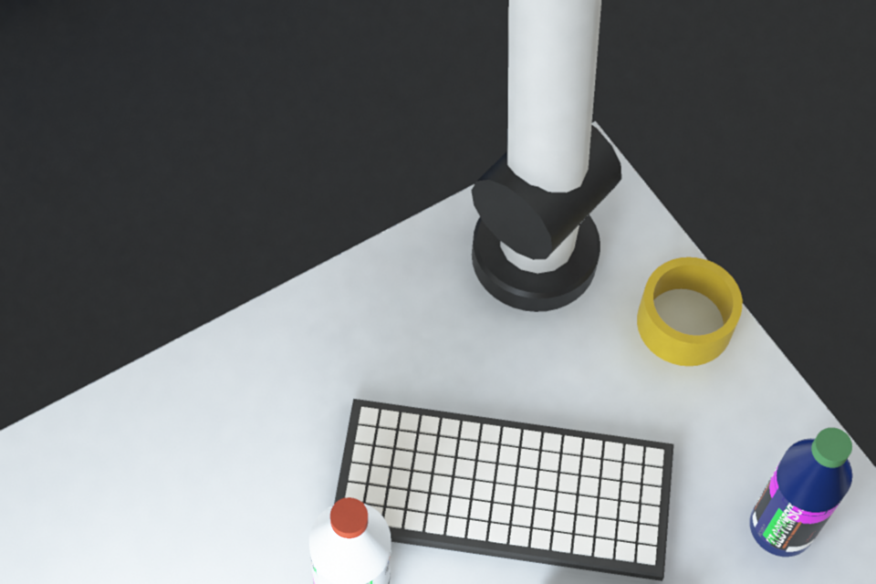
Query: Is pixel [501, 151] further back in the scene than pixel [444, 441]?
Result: Yes
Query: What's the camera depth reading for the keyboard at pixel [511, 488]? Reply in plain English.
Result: Estimated at 1.44 metres.
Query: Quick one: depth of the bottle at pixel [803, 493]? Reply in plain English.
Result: Looks like 1.32 metres.
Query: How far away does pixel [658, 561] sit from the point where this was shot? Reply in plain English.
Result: About 1.41 metres from the camera.
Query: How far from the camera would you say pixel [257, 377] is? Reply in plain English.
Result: I'd say 1.50 metres.
